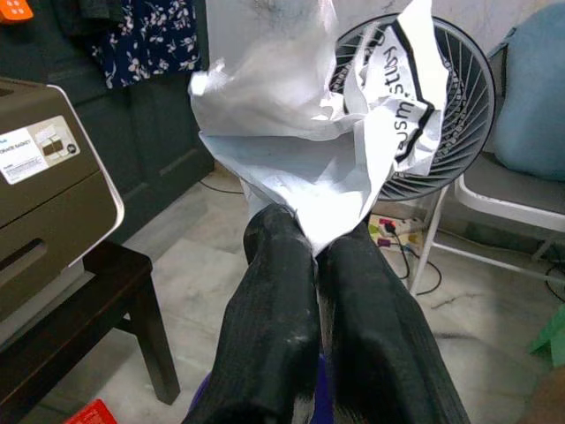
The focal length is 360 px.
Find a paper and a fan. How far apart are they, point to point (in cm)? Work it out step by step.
Paper: at (380, 130), depth ≈ 9.3 cm
Fan: at (470, 110), depth ≈ 48.5 cm
Offset in the image plane ≈ 25.7 cm
Depth offset = 48.5 - 9.3 = 39.2 cm
Distance = √(offset in the image plane² + depth offset²) = √(25.7² + 39.2²) = 46.9 cm
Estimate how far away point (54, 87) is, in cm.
44.2
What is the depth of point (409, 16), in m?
0.105
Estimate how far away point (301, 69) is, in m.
0.083
